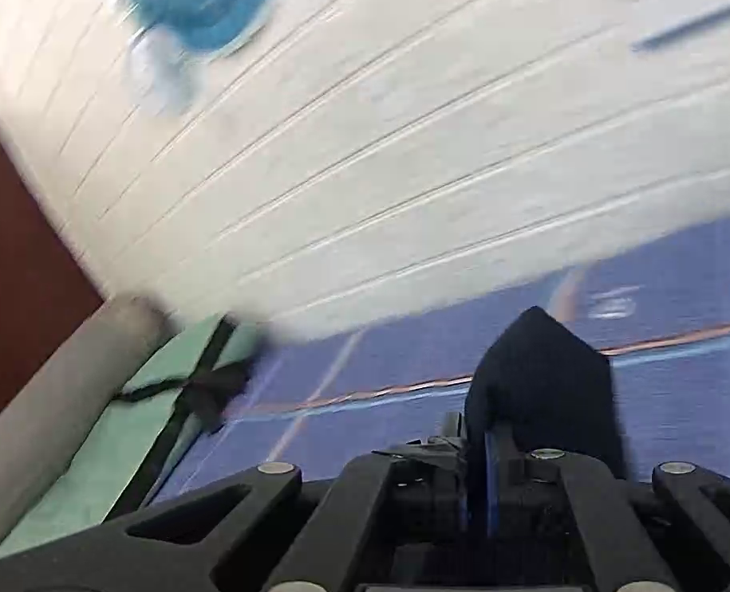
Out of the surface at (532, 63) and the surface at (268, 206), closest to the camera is the surface at (532, 63).
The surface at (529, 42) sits forty-five centimetres from the camera.
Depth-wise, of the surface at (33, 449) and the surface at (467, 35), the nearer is the surface at (467, 35).
